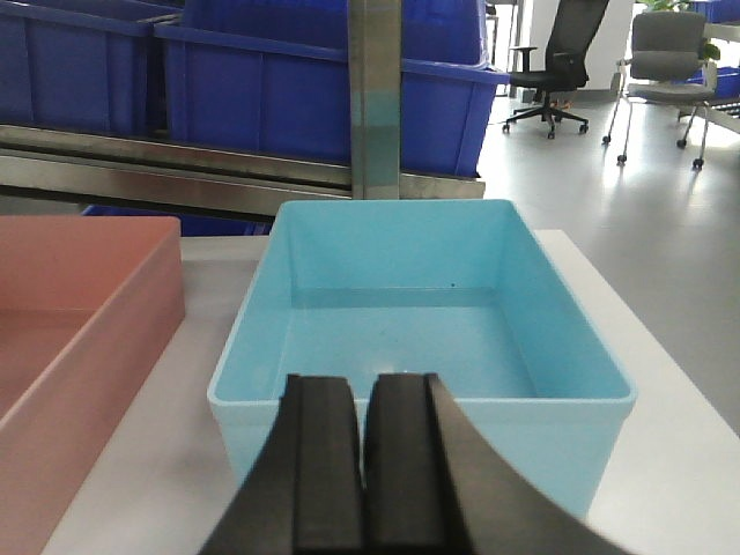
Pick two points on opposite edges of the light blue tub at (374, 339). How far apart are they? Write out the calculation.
Actual size ≈ 23.4 cm
Endpoints: (234, 325), (618, 366)
Apparent size = √((618 - 234)² + (366 - 325)²) = 386 px
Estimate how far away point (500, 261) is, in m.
0.585
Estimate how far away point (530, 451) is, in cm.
32.9
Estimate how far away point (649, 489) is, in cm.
38.0
